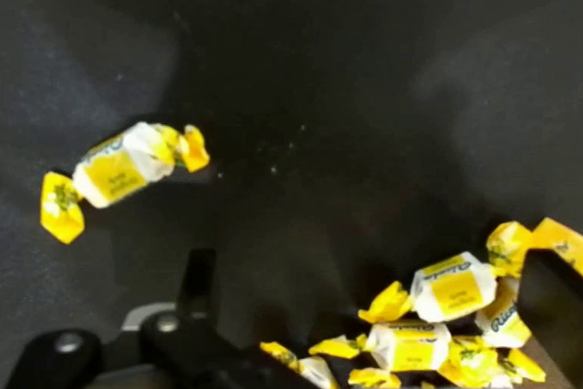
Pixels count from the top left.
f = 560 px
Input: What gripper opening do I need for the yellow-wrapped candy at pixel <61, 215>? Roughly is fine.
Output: 1 cm
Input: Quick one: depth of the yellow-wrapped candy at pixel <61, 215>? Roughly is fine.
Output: 16 cm
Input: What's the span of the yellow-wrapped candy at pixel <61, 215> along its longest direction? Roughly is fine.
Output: 2 cm
